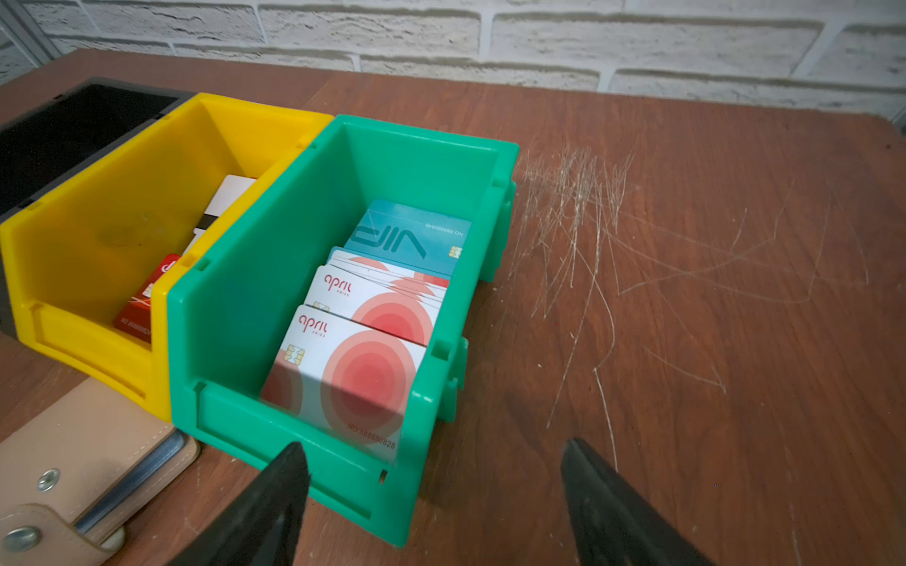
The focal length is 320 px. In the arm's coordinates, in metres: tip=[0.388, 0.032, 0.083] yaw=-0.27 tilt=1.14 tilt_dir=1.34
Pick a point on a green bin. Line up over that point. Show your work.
Green bin: pixel (234, 273)
Where the gripper would land: (454, 495)
Offset right in the image ≈ -0.096 m
Offset up in the image ≈ 0.072 m
Image right, in the arm's axes = (cos(yaw), sin(yaw)) = (cos(-0.27), sin(-0.27)) = (0.964, -0.267)
Image up, in the arm's axes = (-sin(yaw), cos(yaw)) = (0.267, 0.964)
Move = offset right × image right + offset up × image up = -0.096 × (0.964, -0.267) + 0.072 × (0.267, 0.964) = (-0.073, 0.095) m
Target = tip + move = (0.388, 0.032) + (-0.073, 0.095) = (0.315, 0.127) m
Distance to move = √((-0.073)² + 0.095²) = 0.120 m
Lined up before moving (within 0.02 m)? 0.120 ≥ 0.02, so no
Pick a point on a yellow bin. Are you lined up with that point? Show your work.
Yellow bin: pixel (88, 353)
Where the gripper would land: (454, 495)
Offset right in the image ≈ -0.176 m
Offset up in the image ≈ 0.049 m
Image right, in the arm's axes = (cos(yaw), sin(yaw)) = (cos(-0.27), sin(-0.27)) = (0.964, -0.267)
Image up, in the arm's axes = (-sin(yaw), cos(yaw)) = (0.267, 0.964)
Move = offset right × image right + offset up × image up = -0.176 × (0.964, -0.267) + 0.049 × (0.267, 0.964) = (-0.157, 0.094) m
Target = tip + move = (0.388, 0.032) + (-0.157, 0.094) = (0.231, 0.126) m
Distance to move = √((-0.157)² + 0.094²) = 0.183 m
Lined up (within 0.02 m)? 0.183 ≥ 0.02, so no
